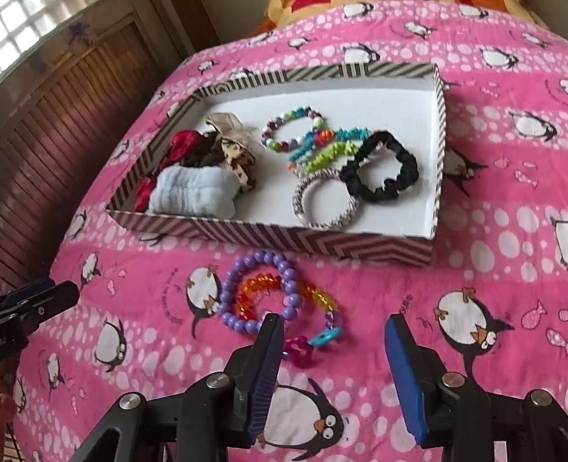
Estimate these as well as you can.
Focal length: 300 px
The camera's distance to the spot at <516, 128> comes out to 218 mm.
Measured in 3D, the distance from the spot at <516, 128> to the spot at <361, 192> is 181 mm.
Comparing how far the spot at <255, 141> and the spot at <511, 226> are from the camera, the farther is the spot at <255, 141>.
The estimated depth of the spot at <340, 88> from the camera is 326 mm.
Between the spot at <361, 192> and the spot at <232, 455>, the nearer to the camera turns out to be the spot at <232, 455>.
From the look of it, the spot at <133, 356> is 219 mm from the camera.
From the spot at <255, 141> to the spot at <133, 356> it is 245 mm.
The distance from the spot at <511, 226> to the spot at <232, 455> is 248 mm.
